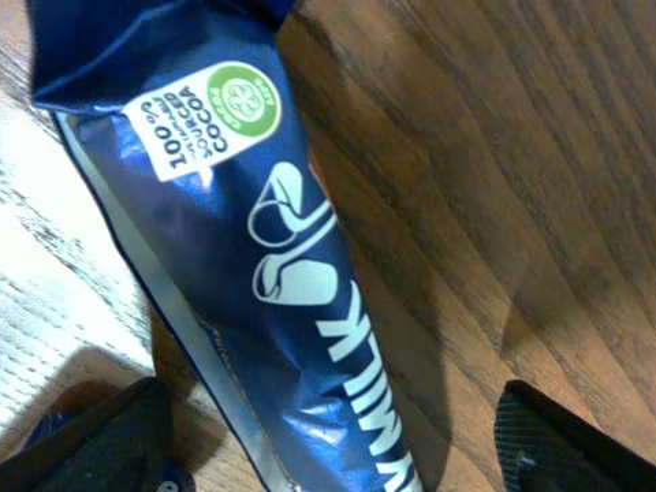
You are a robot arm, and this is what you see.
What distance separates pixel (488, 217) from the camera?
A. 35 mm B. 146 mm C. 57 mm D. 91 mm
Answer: D
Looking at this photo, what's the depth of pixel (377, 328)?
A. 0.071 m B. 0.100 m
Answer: B
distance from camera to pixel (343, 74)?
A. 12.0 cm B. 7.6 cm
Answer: B
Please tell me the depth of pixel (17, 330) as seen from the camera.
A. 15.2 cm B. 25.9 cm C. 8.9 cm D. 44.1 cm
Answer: C
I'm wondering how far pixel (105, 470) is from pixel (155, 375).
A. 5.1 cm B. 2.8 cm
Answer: B
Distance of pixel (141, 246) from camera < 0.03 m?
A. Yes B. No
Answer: B
